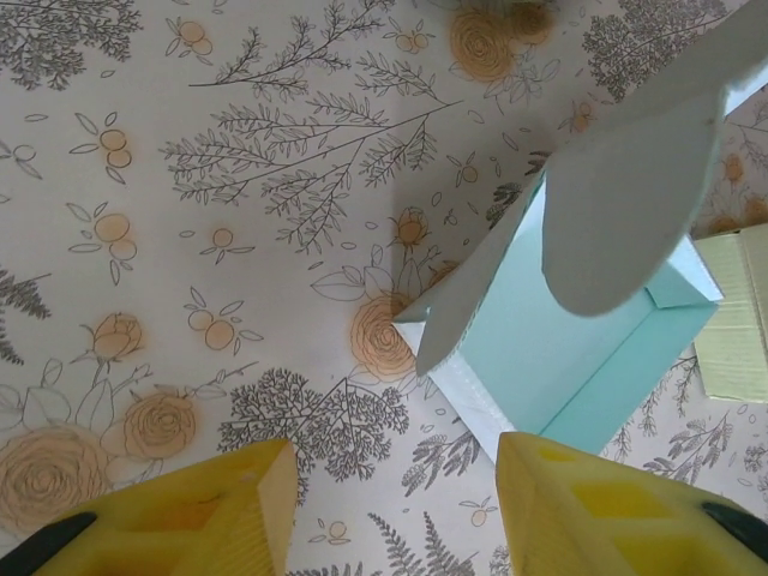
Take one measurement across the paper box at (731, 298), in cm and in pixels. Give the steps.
Physical size ≈ 10.0 cm
Endpoints: (731, 233), (731, 397)
Size in pixels = 397 - 233 = 164 px
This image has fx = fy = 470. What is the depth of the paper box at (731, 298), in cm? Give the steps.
Depth = focal length · physical size / size in pixels = 470 · 10.0 / 164 = 28.7 cm
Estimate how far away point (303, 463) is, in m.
0.21
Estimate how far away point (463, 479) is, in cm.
23.5
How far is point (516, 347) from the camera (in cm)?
24.8
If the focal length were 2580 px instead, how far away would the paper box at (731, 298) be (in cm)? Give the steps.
Depth = focal length · physical size / size in pixels = 2580 · 10.0 / 164 = 157.3 cm
